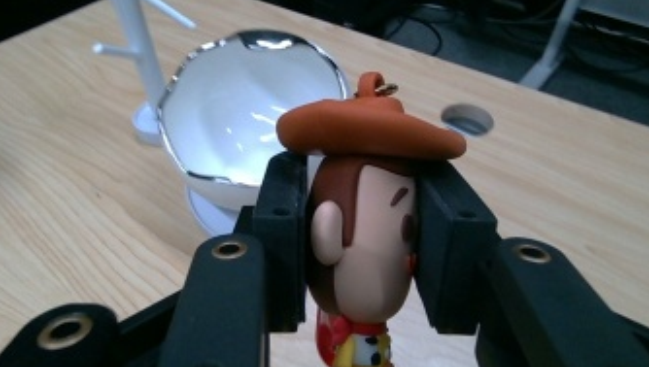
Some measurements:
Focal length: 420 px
### Is the small cowboy figure keychain seen at (358, 220) nearer to the camera than pixel (451, 26), or the other way round?
The small cowboy figure keychain seen at (358, 220) is nearer the lens.

### Checking: how far is pixel (228, 74) from my camera right now?
Somewhere near 32.8 cm.

### How far into the scene is pixel (348, 282), counting from the camera?
Roughly 8.5 cm from the viewpoint.

### Which is nearer to us in this shot, pixel (510, 323) or pixel (323, 199)?
The closer one is pixel (510, 323).

### If I'm looking through this camera, how far away is pixel (607, 333)?
About 5.4 cm.

### Measure pixel (348, 282) to pixel (228, 74), straight line.
Estimated: 27.6 cm.

### Report the depth value at pixel (508, 327).
Its depth is about 6.9 cm.

